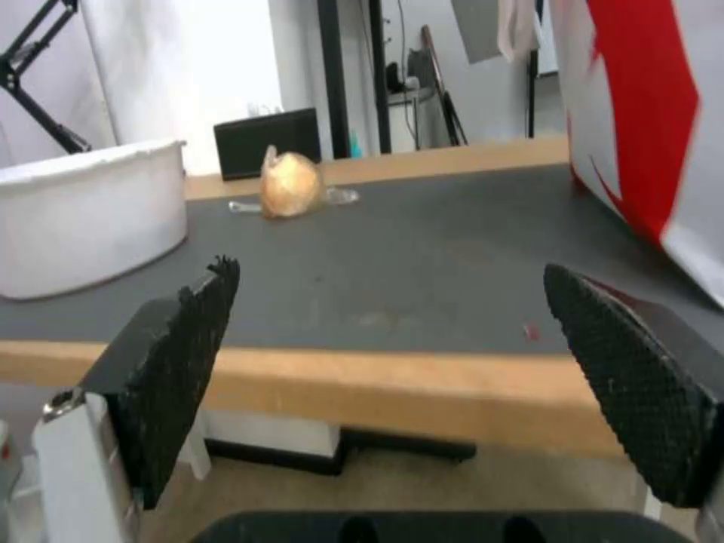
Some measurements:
Query: is the camera less than 11 centimetres away from pixel (682, 174)
True or false?
Result: false
Query: distance from camera to pixel (492, 130) in cm?
Result: about 274.3 centimetres
Query: Check whether pixel (369, 403) lies at a greater depth than pixel (532, 489). True or false?
Result: false
Query: Is the camera more than 240 centimetres away from pixel (430, 491)? True or false?
Result: false
Query: How much distance lies between pixel (682, 174) and pixel (532, 489), point to point in cm?
Result: about 102.9 centimetres
Query: What's the range from the camera to pixel (227, 453) in cm?
Result: about 131.5 centimetres
Query: is pixel (480, 466) closer than 200 centimetres to the camera
True or false?
Result: true
